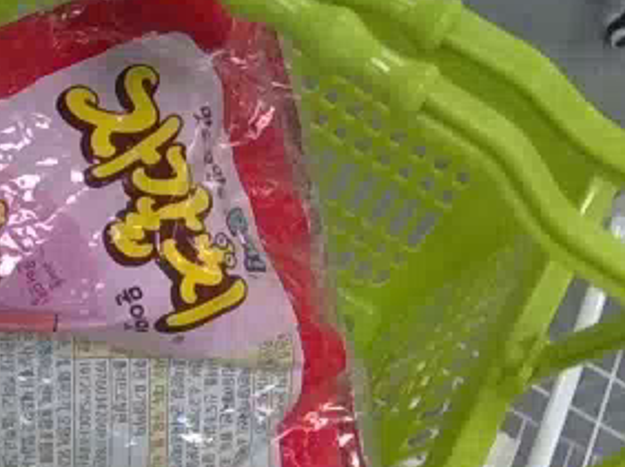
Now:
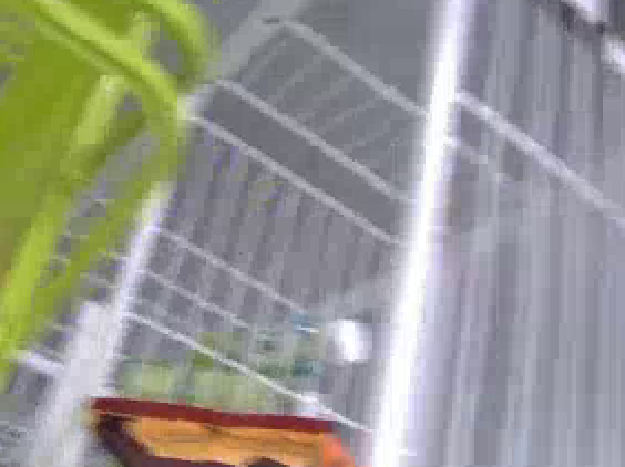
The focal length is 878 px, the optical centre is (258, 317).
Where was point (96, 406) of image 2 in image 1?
out of view
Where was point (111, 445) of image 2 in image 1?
out of view
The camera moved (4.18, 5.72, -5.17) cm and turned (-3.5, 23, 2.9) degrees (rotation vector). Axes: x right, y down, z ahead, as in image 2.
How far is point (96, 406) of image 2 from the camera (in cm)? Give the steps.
Same point in image 1: out of view, so can't triangulate
Estimated depth ≈ 45.6 cm
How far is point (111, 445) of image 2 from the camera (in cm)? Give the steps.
Same point in image 1: out of view, so can't triangulate
Estimated depth ≈ 44.7 cm
